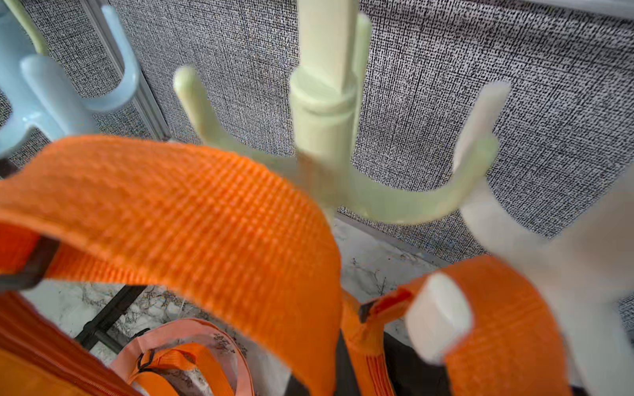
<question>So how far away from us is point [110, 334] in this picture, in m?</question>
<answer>roughly 0.493 m</answer>
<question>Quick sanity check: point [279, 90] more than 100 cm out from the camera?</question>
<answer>no</answer>
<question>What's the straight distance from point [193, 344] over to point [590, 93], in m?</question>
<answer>roughly 0.646 m</answer>
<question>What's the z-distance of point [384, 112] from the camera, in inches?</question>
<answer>roughly 17.4 in</answer>
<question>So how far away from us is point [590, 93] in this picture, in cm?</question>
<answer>roughly 29.2 cm</answer>
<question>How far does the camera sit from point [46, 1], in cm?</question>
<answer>roughly 53.8 cm</answer>
